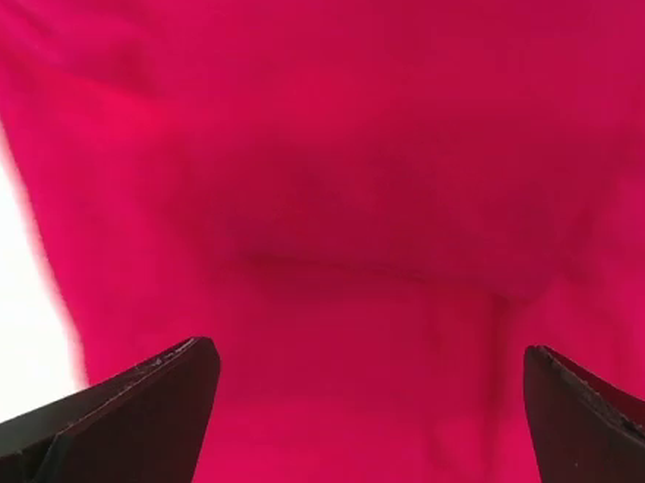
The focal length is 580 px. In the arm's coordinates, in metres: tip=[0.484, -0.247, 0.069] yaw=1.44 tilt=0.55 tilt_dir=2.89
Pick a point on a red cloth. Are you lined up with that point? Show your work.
Red cloth: pixel (376, 160)
Where the gripper would land: (366, 343)
Error right in the image: about 0.003 m
Error up in the image: about 0.050 m
Image right, in the arm's axes = (cos(yaw), sin(yaw)) = (cos(1.44), sin(1.44)) = (0.130, 0.991)
Image up, in the arm's axes = (-sin(yaw), cos(yaw)) = (-0.991, 0.130)
Move = error right * image right + error up * image up = 0.003 * (0.130, 0.991) + 0.050 * (-0.991, 0.130) = (-0.049, 0.009) m
Target = tip + move = (0.484, -0.247) + (-0.049, 0.009) = (0.435, -0.238) m
Distance to move = sqrt((-0.049)^2 + 0.009^2) = 0.050 m
Lined up (within 0.02 m)? 0.050 >= 0.02, so no
